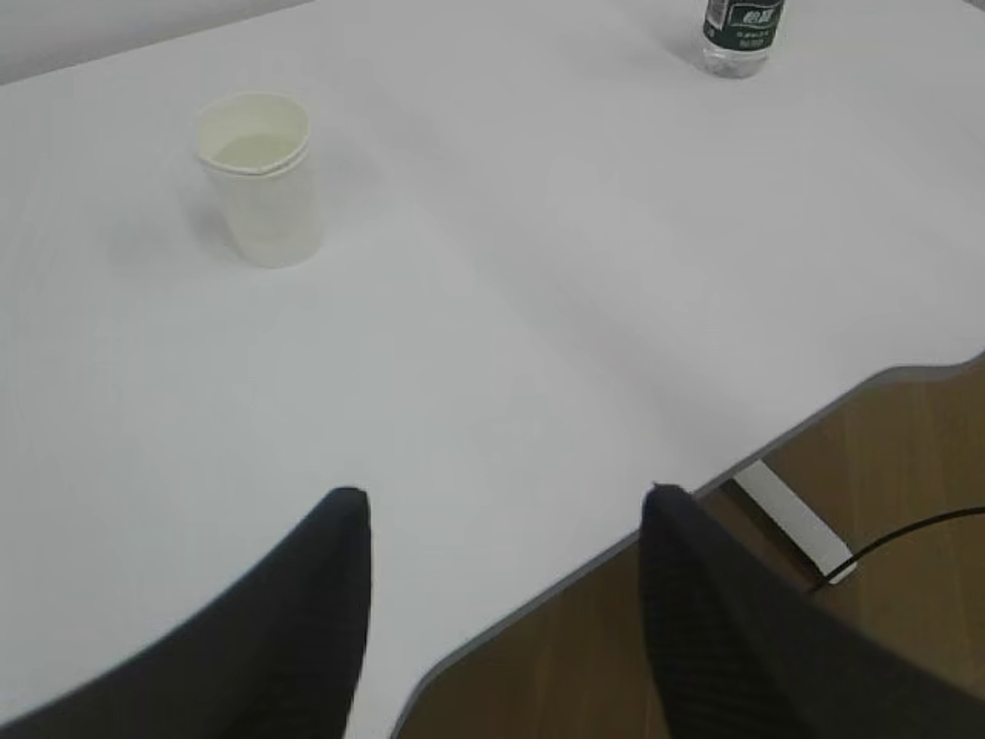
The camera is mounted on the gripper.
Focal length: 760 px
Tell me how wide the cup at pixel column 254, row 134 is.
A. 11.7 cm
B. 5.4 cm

B. 5.4 cm

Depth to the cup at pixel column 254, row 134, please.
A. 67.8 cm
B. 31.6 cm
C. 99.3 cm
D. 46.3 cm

D. 46.3 cm

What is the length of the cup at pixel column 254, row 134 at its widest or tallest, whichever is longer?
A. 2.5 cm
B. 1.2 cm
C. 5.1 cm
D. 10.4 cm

D. 10.4 cm

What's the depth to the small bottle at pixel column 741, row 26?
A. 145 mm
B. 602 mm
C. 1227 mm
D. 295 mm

B. 602 mm

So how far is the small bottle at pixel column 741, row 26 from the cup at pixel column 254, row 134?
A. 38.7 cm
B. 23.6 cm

A. 38.7 cm

